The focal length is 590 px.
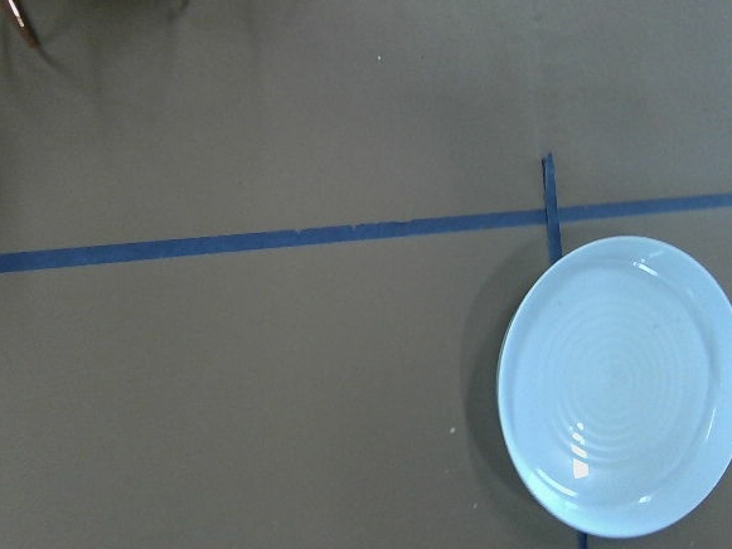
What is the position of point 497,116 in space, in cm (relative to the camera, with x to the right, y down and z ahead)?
(8.4, -10.1, 37.6)

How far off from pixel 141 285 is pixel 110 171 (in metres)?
0.063

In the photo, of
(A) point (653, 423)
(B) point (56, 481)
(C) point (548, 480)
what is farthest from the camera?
(A) point (653, 423)

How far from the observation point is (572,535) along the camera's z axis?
0.376 m

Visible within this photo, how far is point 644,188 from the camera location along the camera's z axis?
40.1 centimetres

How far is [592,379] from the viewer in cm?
37.8

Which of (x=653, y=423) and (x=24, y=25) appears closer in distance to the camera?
(x=24, y=25)

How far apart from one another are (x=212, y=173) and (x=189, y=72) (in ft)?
0.189

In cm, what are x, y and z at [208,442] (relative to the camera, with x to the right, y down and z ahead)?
(-8.7, 9.3, 32.5)

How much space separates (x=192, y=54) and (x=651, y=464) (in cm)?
38.5

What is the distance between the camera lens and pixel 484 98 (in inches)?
14.73

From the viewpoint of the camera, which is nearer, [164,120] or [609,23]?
[164,120]

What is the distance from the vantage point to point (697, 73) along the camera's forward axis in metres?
0.417

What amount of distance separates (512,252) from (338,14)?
0.593ft

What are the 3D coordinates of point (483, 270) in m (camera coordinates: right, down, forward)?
(0.074, -0.003, 0.369)

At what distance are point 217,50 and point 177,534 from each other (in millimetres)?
269

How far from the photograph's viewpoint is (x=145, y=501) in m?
0.315

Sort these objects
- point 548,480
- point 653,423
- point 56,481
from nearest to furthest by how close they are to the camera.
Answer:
1. point 56,481
2. point 548,480
3. point 653,423

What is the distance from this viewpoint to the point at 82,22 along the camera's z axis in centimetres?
31.9

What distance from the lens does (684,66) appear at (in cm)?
41.5

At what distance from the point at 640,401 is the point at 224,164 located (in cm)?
30.6

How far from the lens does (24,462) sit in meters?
0.303
